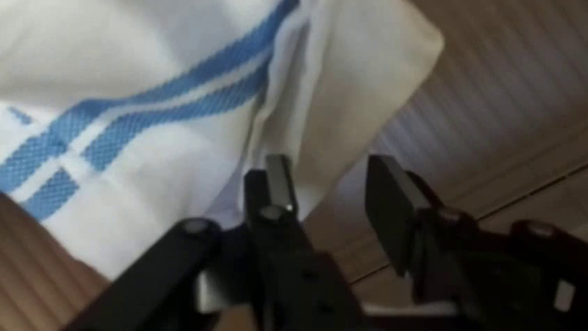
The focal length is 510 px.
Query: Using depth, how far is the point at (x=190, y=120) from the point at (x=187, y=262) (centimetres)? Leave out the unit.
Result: 6.1
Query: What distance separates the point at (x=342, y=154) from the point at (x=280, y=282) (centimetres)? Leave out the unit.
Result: 8.8
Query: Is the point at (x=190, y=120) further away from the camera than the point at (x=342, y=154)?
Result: no
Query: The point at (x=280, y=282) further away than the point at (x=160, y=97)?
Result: no
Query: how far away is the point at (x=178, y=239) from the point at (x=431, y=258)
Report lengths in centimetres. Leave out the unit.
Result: 6.3
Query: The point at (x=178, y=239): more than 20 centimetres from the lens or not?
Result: no
